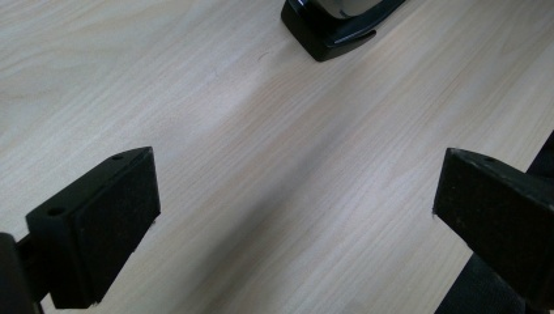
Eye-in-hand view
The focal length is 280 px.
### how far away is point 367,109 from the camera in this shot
Approx. 7.3 in.

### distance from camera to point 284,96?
Approx. 6.9 in.

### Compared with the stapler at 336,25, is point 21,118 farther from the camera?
Nope.

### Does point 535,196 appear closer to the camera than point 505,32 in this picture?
Yep.

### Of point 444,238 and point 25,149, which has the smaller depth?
Point 25,149.

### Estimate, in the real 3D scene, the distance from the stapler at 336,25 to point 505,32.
Approx. 6.0 in.

